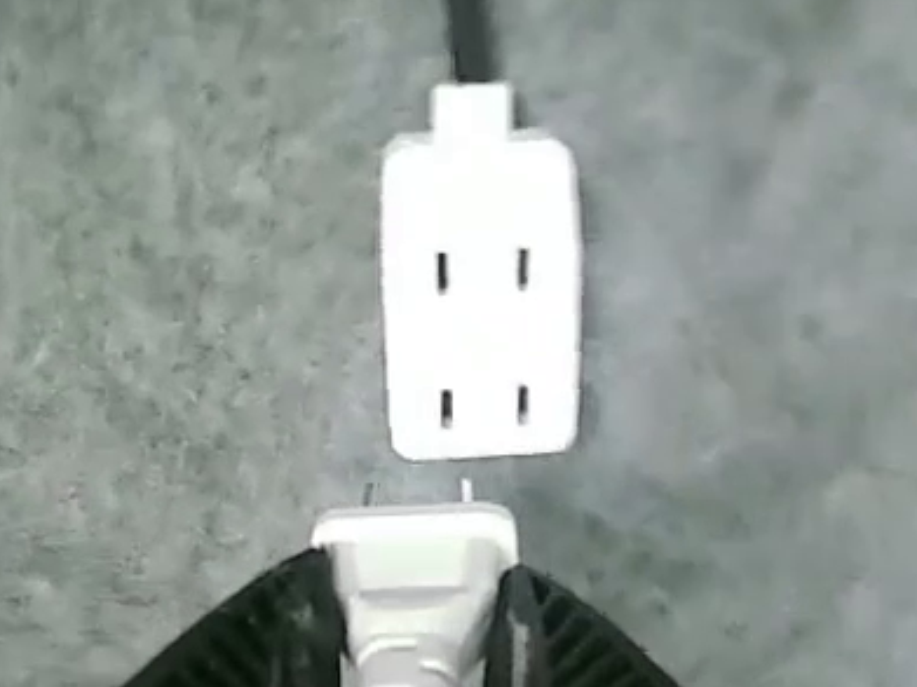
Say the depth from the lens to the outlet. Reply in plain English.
151 millimetres from the camera.
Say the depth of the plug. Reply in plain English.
131 millimetres from the camera.
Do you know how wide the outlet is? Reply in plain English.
Probably around 28 millimetres.
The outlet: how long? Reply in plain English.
Roughly 53 millimetres.
